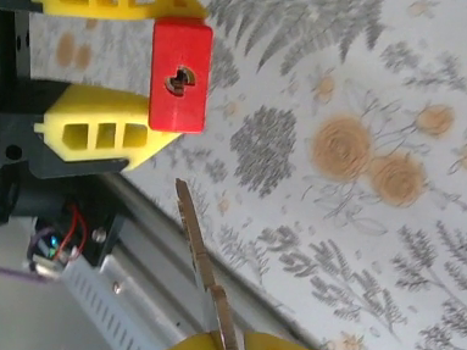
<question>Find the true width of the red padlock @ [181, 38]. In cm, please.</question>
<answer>2.0</answer>
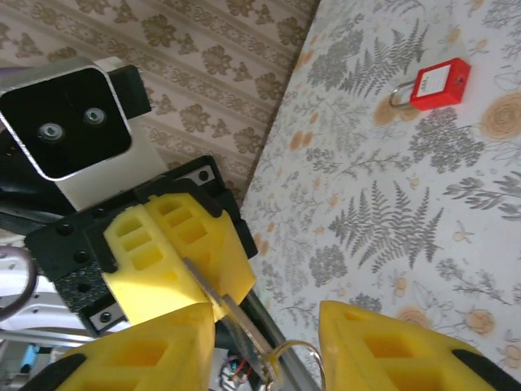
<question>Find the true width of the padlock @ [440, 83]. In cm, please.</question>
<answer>4.3</answer>
